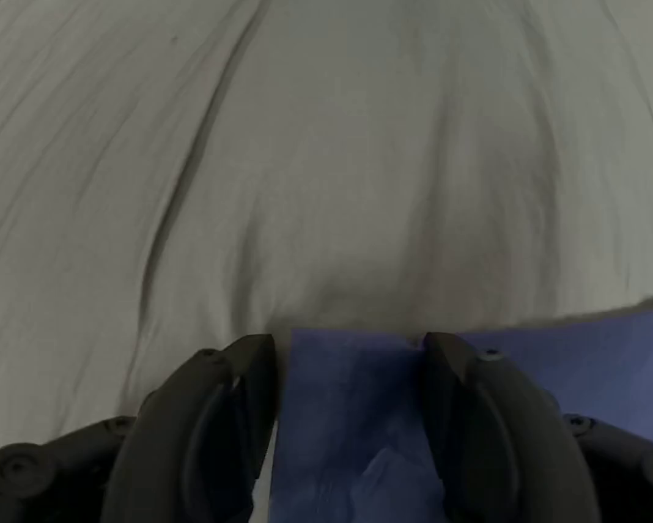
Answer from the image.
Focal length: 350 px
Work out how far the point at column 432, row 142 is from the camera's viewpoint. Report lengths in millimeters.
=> That's 127 mm.
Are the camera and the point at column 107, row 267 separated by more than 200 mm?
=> no
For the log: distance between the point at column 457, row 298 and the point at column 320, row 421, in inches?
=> About 2.4 in, straight-line.
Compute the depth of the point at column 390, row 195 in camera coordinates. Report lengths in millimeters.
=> 119 mm, roughly.
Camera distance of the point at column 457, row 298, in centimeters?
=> The depth is 11.2 cm.
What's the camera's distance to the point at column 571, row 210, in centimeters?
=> It's about 12.5 cm away.
